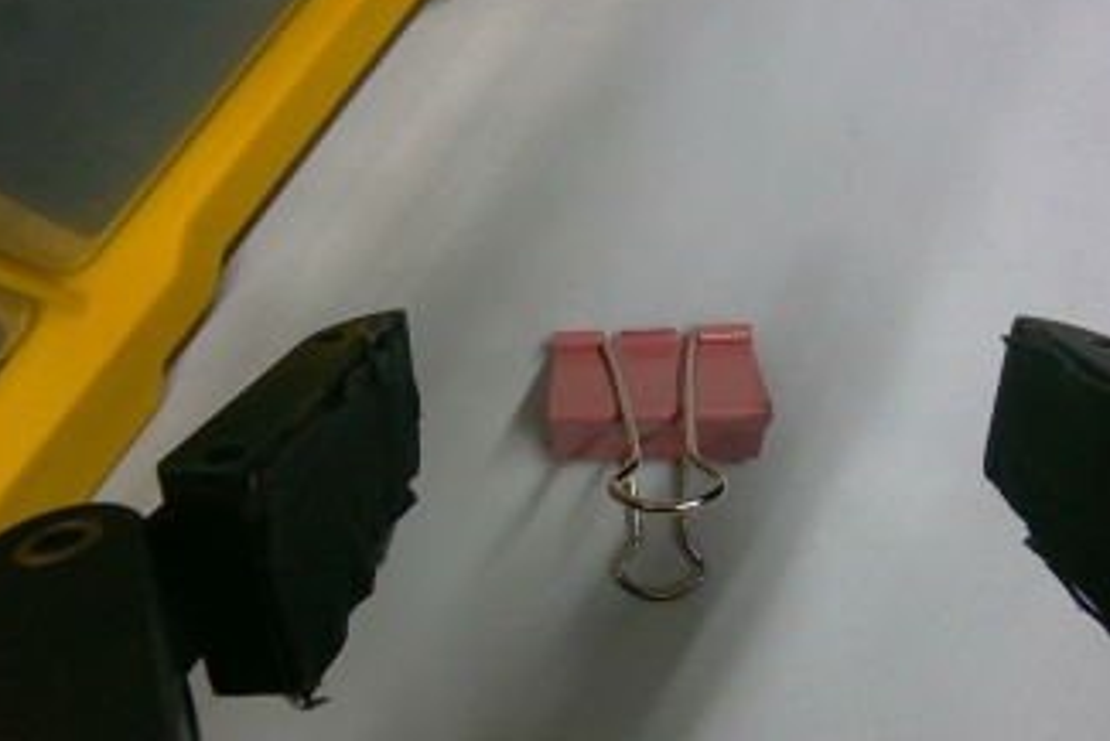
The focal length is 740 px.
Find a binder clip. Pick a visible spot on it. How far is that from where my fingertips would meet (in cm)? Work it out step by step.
Where the fingertips would meet: pixel (697, 381), depth ≈ 11.4 cm
Binder clip: pixel (657, 390), depth ≈ 14.1 cm
Forward = object depth − fingertip depth = 14.1 − 11.4 = 2.7 cm
Right of the fingertips ≈ -0.5 cm
Down from the fingertips ≈ 0.4 cm
Straight-line distance = √(forward² + right² + down²) = √(2.7² + (-0.5)² + 0.4²) = 2.8 cm
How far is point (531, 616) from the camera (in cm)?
14.8
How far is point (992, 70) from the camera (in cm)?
17.6
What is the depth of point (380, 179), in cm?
17.0
